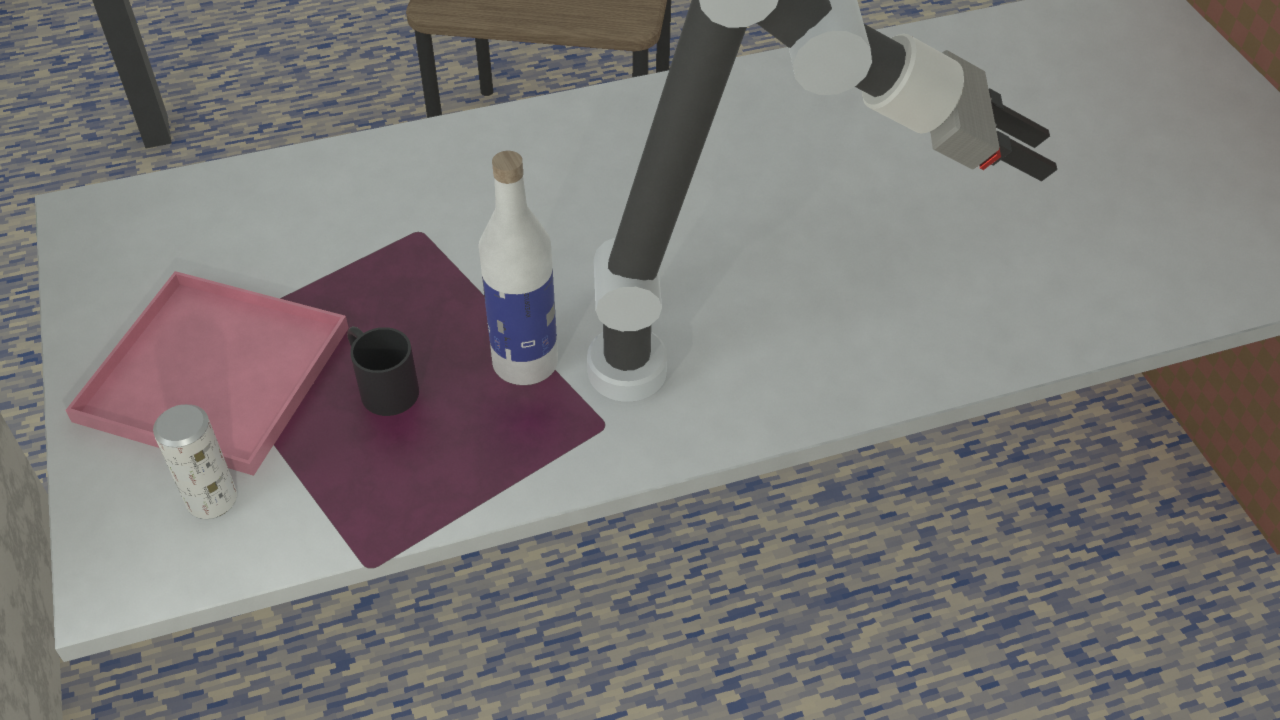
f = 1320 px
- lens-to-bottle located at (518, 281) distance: 1.4 m.
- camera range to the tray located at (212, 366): 1.5 m.
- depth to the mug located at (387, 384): 1.4 m.
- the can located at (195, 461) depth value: 1.3 m.
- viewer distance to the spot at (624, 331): 1.4 m.
